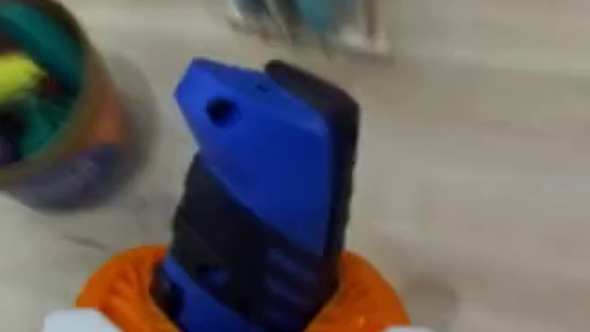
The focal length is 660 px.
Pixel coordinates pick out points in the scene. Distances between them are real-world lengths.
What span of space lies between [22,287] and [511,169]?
0.368 m

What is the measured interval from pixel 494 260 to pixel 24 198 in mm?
331

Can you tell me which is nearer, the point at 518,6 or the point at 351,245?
the point at 351,245

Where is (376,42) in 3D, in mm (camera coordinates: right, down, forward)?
(59, -91, 511)

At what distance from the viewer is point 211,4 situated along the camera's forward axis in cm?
55.7

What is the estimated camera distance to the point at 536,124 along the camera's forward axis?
0.498 m

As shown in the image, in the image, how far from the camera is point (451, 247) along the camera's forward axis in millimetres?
470

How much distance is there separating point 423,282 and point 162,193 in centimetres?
20.2

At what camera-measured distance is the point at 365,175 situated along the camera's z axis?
0.493m

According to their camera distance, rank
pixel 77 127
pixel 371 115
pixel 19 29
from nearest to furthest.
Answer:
pixel 77 127 → pixel 19 29 → pixel 371 115

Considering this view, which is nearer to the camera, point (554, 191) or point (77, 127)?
point (77, 127)

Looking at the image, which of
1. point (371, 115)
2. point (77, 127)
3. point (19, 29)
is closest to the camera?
point (77, 127)

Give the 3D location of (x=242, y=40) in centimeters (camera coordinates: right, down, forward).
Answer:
(-4.3, -10.0, 54.2)

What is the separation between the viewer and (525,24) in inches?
20.75

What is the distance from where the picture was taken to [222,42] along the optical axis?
1.782 ft

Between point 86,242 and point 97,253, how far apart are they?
13mm

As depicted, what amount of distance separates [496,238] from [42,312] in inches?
12.97

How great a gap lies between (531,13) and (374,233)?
20.8 centimetres

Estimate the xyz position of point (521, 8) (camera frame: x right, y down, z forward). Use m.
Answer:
(0.169, -0.118, 0.532)

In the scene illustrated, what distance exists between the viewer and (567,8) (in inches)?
20.83

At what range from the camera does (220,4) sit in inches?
21.92

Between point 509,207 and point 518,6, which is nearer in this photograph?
point 509,207

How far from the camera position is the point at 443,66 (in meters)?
0.520
